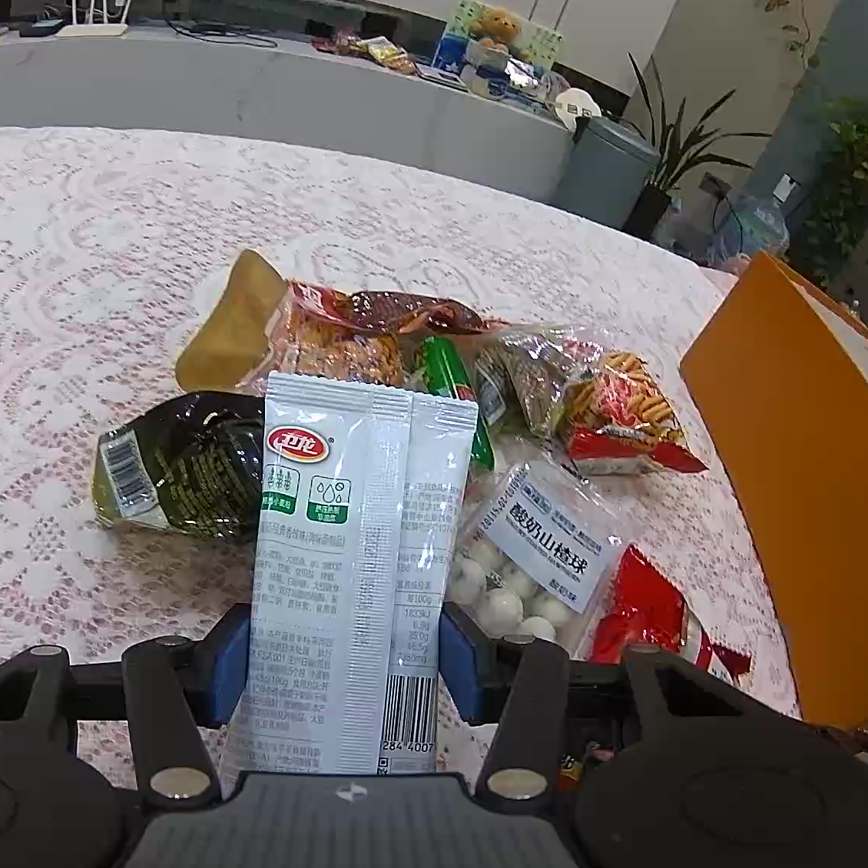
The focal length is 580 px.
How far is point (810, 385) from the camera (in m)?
0.247
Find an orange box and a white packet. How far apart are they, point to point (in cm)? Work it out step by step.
Orange box: pixel (845, 471), depth: about 21.7 cm
White packet: pixel (332, 436), depth: about 15.5 cm
Difference across the image: about 26.4 cm
Depth difference = 21.7 - 15.5 = 6.2 cm
Distance = sqrt(difference across the image^2 + depth difference^2) = sqrt(26.4^2 + 6.2^2) = 27.1 cm
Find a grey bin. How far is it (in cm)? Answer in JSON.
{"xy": [610, 163], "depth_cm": 136.3}
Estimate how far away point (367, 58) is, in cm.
135.9
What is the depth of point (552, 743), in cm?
6.9
